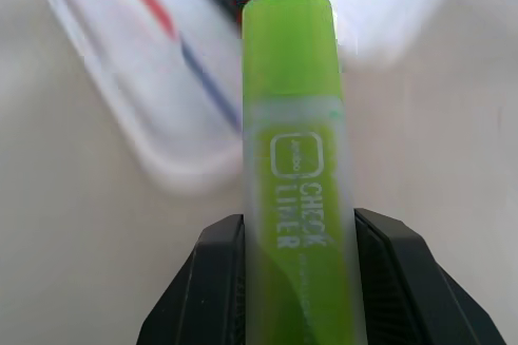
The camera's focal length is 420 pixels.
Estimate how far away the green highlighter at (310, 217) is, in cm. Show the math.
Actual size ≈ 2.1 cm
Edge pixels: (248, 218), (352, 217)
Size in the image = √((352 − 248)² + (218 − 217)²) = 104 px
Depth = focal length × actual size ÷ size in the image = 420 × 2.1 ÷ 104 = 8.5 cm
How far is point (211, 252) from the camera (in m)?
0.072
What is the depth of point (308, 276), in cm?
7.9
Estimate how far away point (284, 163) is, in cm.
8.7
